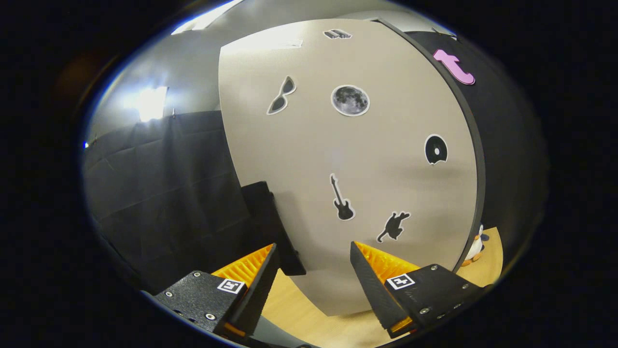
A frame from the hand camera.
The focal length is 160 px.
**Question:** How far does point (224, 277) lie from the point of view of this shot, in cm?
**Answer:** 7.8cm

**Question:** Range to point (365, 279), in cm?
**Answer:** 9.3cm

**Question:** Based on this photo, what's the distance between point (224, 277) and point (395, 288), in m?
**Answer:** 0.110m

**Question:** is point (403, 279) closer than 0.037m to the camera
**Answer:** no

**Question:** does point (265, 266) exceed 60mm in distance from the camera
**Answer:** yes

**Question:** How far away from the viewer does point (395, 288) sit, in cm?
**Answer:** 5.8cm

